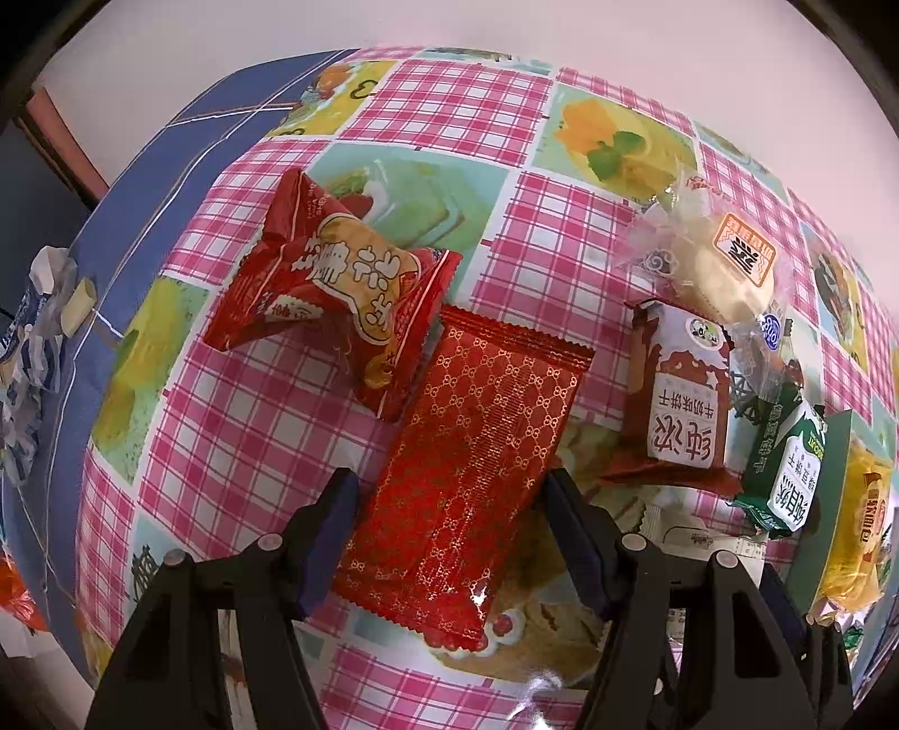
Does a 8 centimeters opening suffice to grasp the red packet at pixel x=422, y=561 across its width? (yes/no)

Yes

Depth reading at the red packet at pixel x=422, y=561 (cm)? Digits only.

10.4

